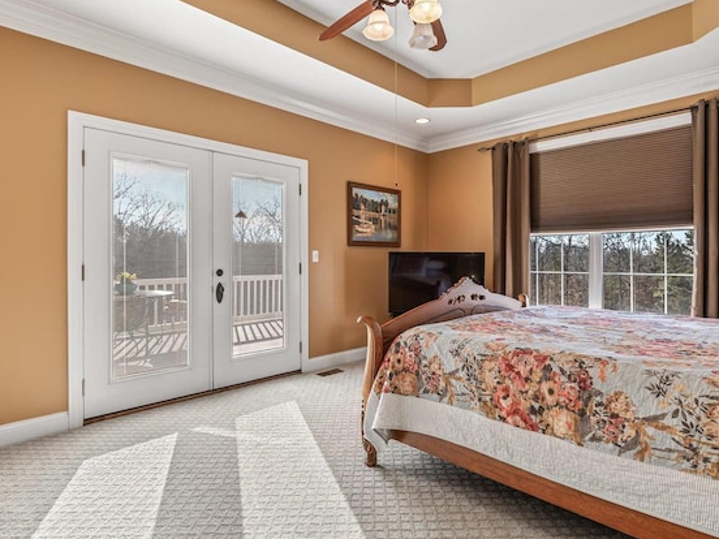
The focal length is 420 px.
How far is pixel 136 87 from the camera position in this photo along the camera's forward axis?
3.05 metres

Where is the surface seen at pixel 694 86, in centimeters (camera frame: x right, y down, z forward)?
(278, -152, 356)

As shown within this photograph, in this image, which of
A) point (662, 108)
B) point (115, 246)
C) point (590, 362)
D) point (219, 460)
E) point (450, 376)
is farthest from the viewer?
point (662, 108)

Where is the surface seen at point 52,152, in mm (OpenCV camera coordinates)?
(-1968, -747, 2668)

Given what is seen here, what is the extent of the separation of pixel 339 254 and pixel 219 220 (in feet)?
4.56

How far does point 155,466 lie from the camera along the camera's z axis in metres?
2.26

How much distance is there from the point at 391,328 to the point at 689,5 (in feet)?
10.4

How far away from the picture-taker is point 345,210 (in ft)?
14.9

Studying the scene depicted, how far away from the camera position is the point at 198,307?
3.38 meters

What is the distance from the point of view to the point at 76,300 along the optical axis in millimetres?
2752

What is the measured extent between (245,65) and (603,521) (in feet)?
11.8

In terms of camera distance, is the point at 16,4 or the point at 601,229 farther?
the point at 601,229

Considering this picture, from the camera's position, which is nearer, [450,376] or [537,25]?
[450,376]

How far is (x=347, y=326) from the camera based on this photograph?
4576 mm

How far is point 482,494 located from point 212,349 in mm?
2352

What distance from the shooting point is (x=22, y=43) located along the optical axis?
2561 mm

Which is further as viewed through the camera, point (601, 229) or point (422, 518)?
point (601, 229)

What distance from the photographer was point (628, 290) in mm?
4001

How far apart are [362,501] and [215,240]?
7.73 ft

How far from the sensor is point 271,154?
3.86 metres

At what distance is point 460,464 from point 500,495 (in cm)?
30

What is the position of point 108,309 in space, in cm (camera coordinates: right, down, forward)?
(-175, 28, 291)

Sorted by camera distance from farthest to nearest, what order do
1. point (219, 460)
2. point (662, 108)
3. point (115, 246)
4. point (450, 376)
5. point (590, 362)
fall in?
point (662, 108)
point (115, 246)
point (219, 460)
point (450, 376)
point (590, 362)
